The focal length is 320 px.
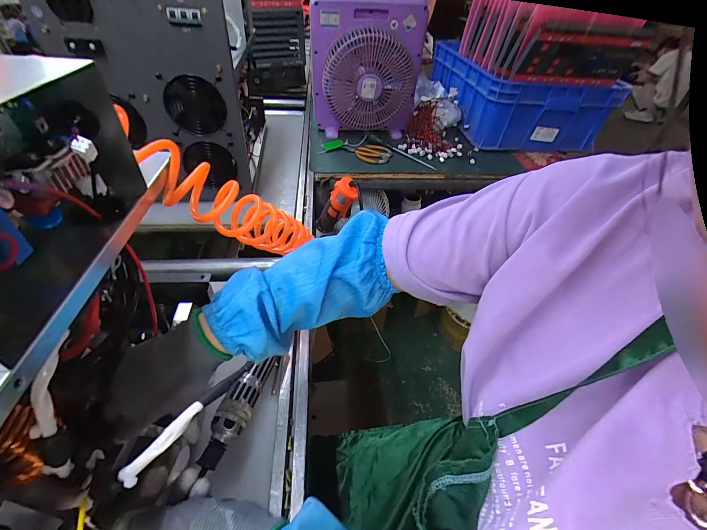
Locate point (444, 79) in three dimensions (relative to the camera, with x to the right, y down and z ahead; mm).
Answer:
(334, -683, 1192)

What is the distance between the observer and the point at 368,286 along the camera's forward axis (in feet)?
1.062

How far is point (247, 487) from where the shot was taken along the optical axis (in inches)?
15.94

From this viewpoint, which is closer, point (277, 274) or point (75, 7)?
point (277, 274)

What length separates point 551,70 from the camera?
2.850 ft

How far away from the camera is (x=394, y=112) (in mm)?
978

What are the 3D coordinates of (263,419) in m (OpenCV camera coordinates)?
(-0.122, 0.210, 0.440)

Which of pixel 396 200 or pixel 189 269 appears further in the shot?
pixel 396 200

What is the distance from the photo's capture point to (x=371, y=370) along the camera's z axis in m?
1.256

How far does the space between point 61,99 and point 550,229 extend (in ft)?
1.210

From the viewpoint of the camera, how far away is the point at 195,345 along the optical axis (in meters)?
0.331

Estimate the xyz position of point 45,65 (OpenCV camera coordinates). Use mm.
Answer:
(-219, -142, 231)

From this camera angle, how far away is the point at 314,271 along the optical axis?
326 mm

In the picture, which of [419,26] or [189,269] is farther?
[419,26]

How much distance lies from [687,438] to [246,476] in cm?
43.4

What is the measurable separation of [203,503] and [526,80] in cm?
110.1

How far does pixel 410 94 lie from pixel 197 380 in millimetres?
992

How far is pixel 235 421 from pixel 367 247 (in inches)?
10.75

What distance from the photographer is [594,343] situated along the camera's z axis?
0.195 m

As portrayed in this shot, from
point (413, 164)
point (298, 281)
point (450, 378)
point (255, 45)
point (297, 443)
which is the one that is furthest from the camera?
point (450, 378)

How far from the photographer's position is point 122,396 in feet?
1.039

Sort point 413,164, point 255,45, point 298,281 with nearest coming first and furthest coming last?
point 298,281, point 413,164, point 255,45

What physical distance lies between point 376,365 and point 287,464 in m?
0.892
